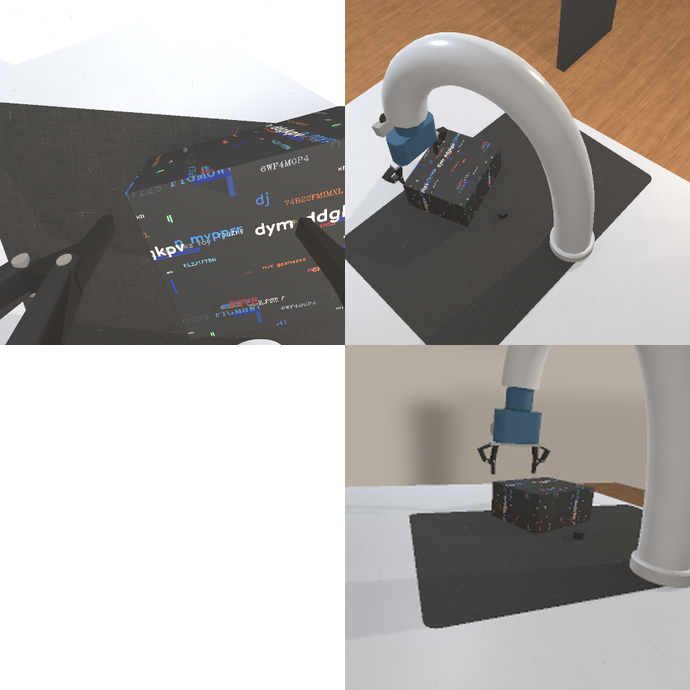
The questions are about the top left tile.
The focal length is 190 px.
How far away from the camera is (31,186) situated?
201 mm

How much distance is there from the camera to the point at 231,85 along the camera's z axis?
0.494 ft

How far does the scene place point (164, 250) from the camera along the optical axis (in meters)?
0.121

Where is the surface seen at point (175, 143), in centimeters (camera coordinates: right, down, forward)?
(0.3, -2.6, 17.2)

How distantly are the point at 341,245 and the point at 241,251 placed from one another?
6.3 centimetres

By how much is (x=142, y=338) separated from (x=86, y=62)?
0.357 meters

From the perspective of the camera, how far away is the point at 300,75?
5.62 inches

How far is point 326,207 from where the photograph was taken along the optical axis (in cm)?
10.1

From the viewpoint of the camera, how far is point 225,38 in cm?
14.0

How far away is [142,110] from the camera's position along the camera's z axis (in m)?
0.165

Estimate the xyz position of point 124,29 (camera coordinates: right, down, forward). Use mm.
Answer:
(-36, -107, 145)

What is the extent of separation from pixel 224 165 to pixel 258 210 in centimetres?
3.4

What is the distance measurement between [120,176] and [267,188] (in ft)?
0.448

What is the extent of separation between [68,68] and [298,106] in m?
0.193

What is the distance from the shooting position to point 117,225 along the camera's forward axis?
0.211 m

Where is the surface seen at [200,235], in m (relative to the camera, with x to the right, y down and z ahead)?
(0.018, 0.039, 0.115)

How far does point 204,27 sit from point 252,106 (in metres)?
0.071

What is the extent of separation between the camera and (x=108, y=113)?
168mm
